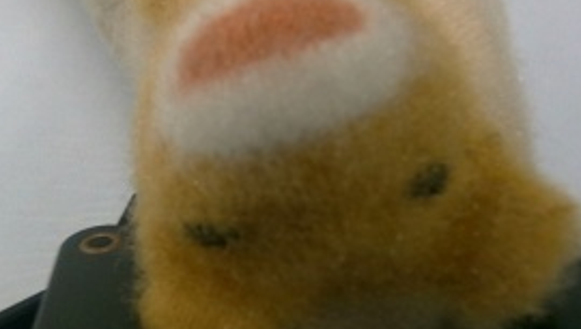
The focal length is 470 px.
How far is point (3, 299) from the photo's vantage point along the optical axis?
10.3 centimetres

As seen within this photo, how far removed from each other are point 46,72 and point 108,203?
0.124 feet

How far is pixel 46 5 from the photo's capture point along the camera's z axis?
0.119 meters

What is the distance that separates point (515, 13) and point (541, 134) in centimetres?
3.3

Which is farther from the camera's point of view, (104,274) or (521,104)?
(521,104)

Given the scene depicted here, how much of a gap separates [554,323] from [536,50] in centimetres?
8.6

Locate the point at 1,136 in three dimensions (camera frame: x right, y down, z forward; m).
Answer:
(-0.071, -0.007, 0.111)

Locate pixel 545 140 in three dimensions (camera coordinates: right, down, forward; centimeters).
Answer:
(6.4, -0.6, 12.1)

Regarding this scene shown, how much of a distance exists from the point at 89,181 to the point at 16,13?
4.9cm

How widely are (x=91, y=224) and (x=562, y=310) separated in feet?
0.312

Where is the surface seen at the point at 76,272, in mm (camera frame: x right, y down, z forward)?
(-34, 17, 72)

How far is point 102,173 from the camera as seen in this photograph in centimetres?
11.1

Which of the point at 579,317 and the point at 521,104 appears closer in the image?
the point at 579,317

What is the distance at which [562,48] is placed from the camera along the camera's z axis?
0.416 feet

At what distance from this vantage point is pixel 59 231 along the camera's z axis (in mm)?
107

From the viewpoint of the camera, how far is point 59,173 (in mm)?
110

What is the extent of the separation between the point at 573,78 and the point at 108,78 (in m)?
0.120

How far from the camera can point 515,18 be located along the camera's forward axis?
0.416 ft

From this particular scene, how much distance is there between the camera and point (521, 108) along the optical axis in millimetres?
122

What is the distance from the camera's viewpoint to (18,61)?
115mm
